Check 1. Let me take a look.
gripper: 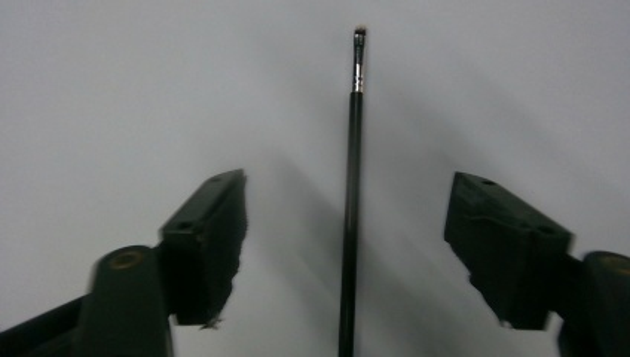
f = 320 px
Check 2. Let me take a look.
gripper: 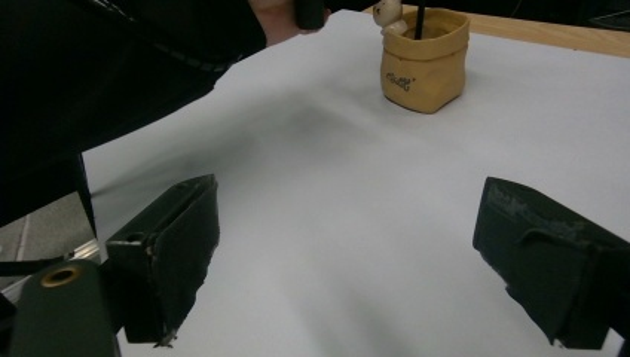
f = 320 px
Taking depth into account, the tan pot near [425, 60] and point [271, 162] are 0.174 m apart.
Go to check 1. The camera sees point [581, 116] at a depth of 0.143 m.
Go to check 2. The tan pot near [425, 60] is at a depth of 0.287 m.
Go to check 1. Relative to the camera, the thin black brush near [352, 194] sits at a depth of 0.138 m.
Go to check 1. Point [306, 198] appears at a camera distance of 0.140 m.
